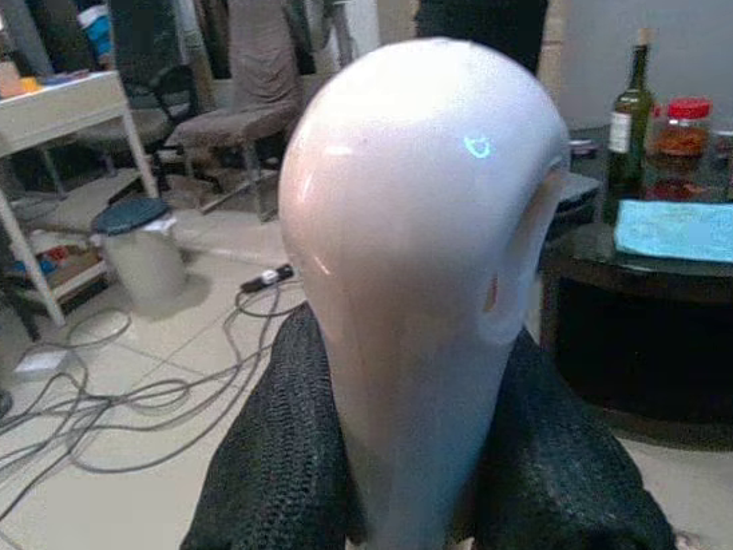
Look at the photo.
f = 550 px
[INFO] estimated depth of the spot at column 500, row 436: 6.6cm
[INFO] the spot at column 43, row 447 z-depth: 116.2cm
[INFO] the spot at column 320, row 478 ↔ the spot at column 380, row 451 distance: 0.7cm
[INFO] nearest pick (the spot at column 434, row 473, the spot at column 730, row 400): the spot at column 434, row 473
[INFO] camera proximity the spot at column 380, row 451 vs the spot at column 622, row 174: the spot at column 380, row 451
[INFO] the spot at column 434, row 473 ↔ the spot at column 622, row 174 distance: 113.4cm
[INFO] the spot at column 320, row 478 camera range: 5.7cm
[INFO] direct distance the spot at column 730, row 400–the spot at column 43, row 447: 138.9cm
